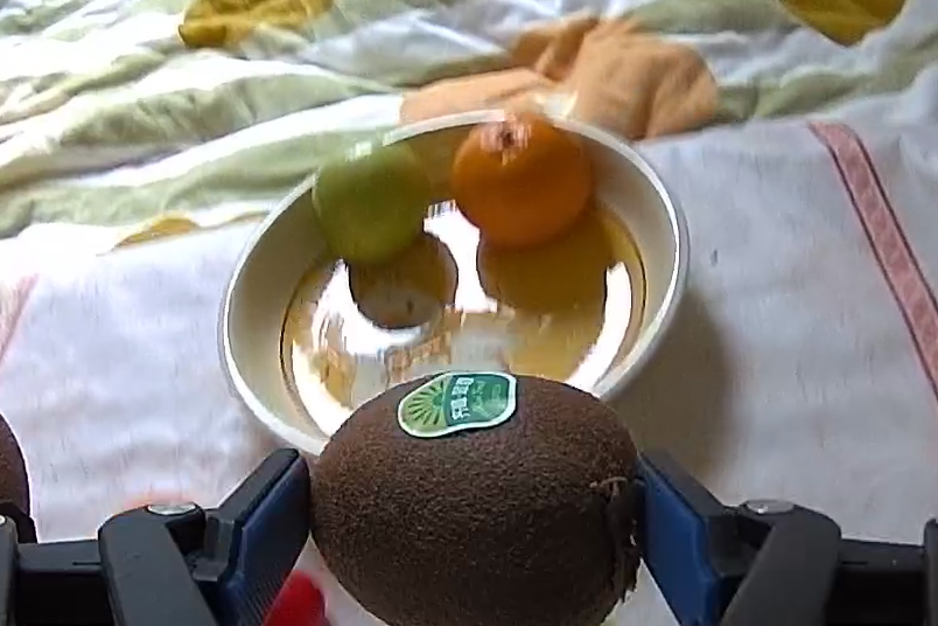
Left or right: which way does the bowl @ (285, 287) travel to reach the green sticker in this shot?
right

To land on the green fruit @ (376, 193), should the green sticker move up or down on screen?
up

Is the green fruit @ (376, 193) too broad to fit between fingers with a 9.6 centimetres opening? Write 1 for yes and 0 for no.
0

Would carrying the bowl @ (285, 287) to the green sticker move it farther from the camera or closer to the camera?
closer

